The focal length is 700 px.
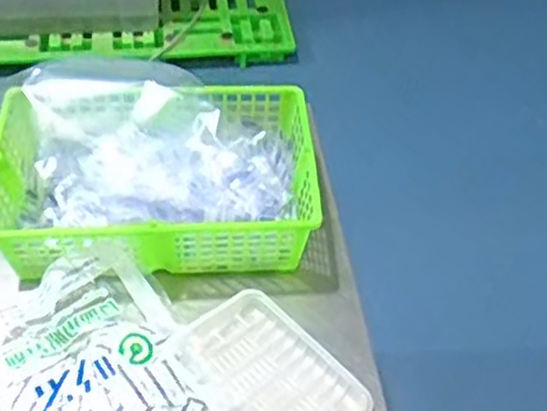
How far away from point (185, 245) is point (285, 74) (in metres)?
1.626

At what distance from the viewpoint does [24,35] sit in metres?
2.378

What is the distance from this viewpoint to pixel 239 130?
0.859 meters

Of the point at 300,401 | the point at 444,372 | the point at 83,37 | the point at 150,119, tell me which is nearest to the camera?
the point at 300,401

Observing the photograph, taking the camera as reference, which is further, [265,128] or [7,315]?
[265,128]

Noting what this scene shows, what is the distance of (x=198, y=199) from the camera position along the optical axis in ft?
2.680

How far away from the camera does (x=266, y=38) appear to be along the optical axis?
2347 millimetres

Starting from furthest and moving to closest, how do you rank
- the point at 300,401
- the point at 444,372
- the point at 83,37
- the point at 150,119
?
the point at 83,37
the point at 444,372
the point at 150,119
the point at 300,401

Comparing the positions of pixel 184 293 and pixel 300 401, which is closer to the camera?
pixel 300 401

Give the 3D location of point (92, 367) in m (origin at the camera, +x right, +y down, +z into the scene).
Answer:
(-0.170, 0.152, 0.661)

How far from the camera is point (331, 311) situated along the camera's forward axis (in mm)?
768

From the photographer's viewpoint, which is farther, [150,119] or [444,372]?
[444,372]

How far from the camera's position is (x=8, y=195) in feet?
2.546

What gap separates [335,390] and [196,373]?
0.456 ft

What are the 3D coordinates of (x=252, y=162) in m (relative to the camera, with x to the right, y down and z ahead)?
(-0.025, -0.052, 0.855)

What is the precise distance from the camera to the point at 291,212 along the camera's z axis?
0.803 metres

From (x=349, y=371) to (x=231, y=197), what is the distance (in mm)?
246

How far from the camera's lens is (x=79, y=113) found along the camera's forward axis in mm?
875

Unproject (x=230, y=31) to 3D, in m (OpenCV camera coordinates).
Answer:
(-0.143, -0.584, 2.393)

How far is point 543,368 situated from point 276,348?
0.939 metres

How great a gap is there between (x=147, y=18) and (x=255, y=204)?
5.809 feet

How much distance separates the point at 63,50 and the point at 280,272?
1823 mm

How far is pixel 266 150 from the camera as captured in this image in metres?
0.872
